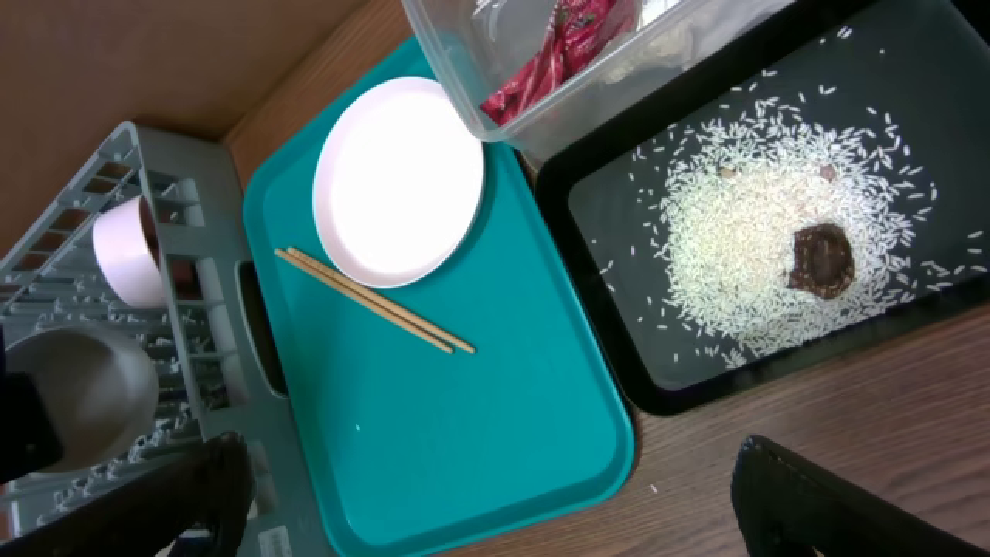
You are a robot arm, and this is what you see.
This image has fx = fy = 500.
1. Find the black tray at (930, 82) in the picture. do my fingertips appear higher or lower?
Lower
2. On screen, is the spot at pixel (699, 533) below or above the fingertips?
Below
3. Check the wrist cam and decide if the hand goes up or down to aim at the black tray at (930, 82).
Up
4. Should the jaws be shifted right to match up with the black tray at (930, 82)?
Yes
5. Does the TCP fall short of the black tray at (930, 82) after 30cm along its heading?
No
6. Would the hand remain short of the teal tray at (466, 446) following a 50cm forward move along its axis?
No
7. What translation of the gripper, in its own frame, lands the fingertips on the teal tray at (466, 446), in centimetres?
Left 2.1cm; down 22.3cm; forward 24.1cm
